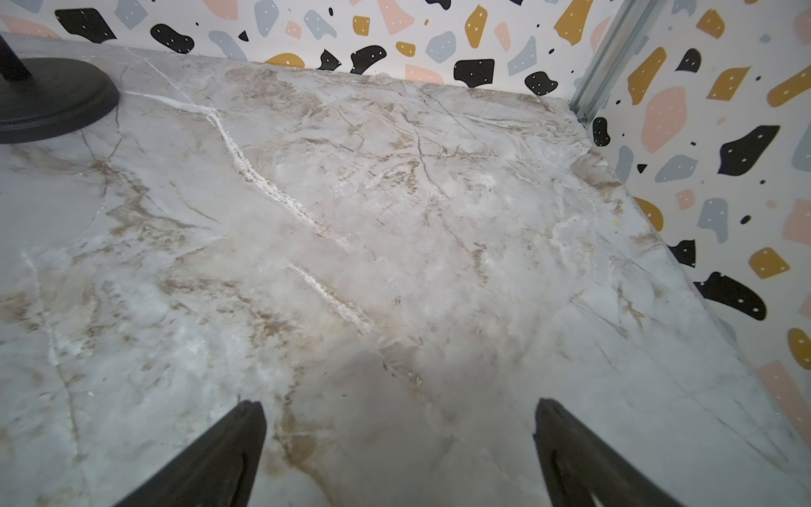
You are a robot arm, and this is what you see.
(1) Which way is the black round stand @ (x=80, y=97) from the hand, and how far along each of the hand's axes? In m, please. Answer in a sentence.
Solution: The end effector reaches the black round stand with its fingertips after moving 0.278 metres left, 0.089 metres up and 0.209 metres forward.
